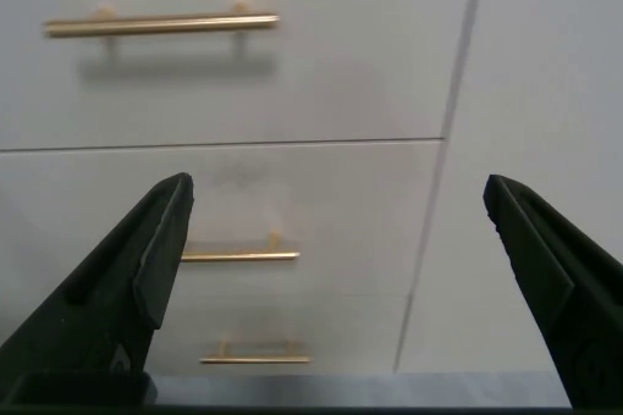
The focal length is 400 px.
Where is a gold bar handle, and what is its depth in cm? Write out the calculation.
Pixel: (100, 26)
Edge pixels: (44, 28), (278, 18)
Size in the image = √((278 − 44)² + (28 − 18)²) = 234 px
True size ≈ 14.0 cm
Depth = focal length × true size ÷ size in the image = 400 × 14.0 ÷ 234 = 23.9 cm
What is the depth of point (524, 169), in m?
0.344
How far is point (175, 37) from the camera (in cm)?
26.6
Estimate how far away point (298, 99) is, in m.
0.298
